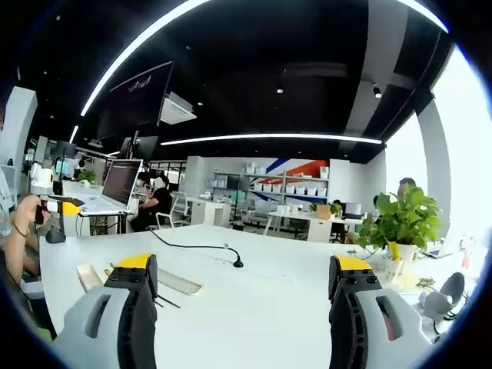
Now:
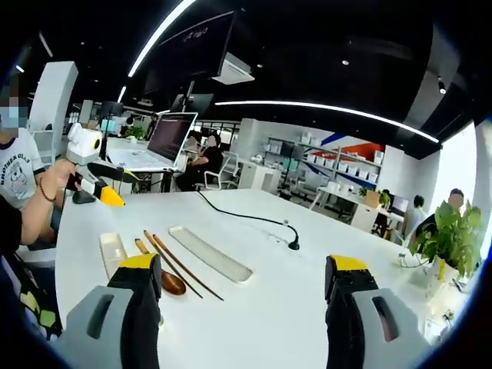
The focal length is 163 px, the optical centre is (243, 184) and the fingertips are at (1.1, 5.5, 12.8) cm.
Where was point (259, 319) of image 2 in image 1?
[212, 319]
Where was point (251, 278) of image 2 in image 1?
[202, 291]
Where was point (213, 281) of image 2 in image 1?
[170, 295]
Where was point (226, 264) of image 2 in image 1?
[179, 283]
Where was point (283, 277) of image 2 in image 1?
[230, 288]
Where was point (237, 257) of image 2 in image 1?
[188, 278]
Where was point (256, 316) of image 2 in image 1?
[209, 317]
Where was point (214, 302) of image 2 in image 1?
[172, 310]
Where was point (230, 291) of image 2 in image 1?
[185, 302]
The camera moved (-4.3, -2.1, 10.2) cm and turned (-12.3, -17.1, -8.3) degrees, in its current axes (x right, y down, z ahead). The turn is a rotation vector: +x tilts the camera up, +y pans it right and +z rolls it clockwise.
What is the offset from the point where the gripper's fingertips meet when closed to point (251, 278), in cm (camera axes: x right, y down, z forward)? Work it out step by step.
Match in image 1: (202, 291)
Lens distortion: too large to triangulate
Depth ≈ 30.2 cm
Right of the camera ≈ 1.7 cm
Down from the camera ≈ 19.8 cm
Offset = (right, down, depth) − fingertips = (1.7, 19.8, 30.2) − (1.1, 5.5, 12.8) = (0.6, 14.3, 17.4) cm
Between the fingers? no
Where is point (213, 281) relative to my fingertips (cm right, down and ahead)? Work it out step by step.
Match in image 1: (170, 295)
Lens distortion: too large to triangulate
Depth ≈ 27.0 cm
Right of the camera ≈ -5.8 cm
Down from the camera ≈ 18.7 cm
Offset = (right, down, depth) − fingertips = (-5.8, 18.7, 27.0) − (1.1, 5.5, 12.8) = (-6.9, 13.2, 14.2) cm
Between the fingers? no
